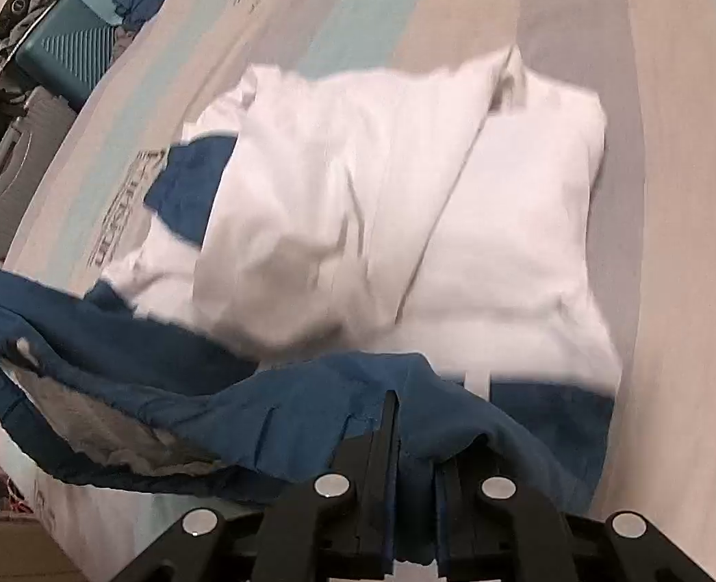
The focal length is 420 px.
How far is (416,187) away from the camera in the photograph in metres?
0.33

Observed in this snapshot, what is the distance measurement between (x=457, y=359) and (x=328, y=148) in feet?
0.77

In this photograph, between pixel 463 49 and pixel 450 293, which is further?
pixel 463 49

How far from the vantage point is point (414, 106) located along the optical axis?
0.37 m

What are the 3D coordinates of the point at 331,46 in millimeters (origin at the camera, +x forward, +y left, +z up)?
(465, 42, 304)

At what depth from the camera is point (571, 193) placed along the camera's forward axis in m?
0.27

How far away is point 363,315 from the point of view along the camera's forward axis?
11.91 inches

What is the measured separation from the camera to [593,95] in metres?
0.30

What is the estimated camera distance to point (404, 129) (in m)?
0.36

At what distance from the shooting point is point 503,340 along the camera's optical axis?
0.844 feet

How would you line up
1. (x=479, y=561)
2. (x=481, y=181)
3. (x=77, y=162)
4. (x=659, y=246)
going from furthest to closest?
(x=77, y=162)
(x=481, y=181)
(x=659, y=246)
(x=479, y=561)

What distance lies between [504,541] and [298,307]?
27.0 cm

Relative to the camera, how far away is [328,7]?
20.98 inches

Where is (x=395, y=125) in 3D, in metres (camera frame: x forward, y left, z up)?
(0.370, -0.032, 0.154)

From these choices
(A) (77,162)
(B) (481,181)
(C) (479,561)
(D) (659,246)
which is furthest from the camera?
(A) (77,162)

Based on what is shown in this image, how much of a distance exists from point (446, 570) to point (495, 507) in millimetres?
15

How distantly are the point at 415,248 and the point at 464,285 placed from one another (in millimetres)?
48

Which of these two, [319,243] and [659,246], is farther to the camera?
[319,243]

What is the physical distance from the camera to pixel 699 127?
9.91 inches

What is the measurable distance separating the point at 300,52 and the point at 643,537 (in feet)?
1.90

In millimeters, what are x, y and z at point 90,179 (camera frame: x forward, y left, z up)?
(606, 468, 191)

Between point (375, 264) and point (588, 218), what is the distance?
162 millimetres

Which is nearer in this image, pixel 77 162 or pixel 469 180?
pixel 469 180
